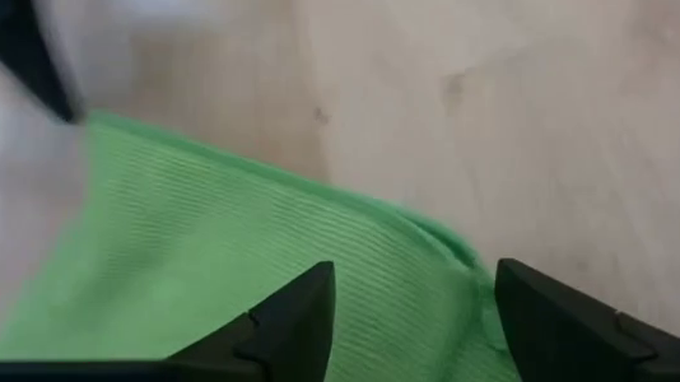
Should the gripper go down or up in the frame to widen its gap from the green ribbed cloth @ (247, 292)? up
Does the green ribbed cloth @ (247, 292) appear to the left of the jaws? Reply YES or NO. YES
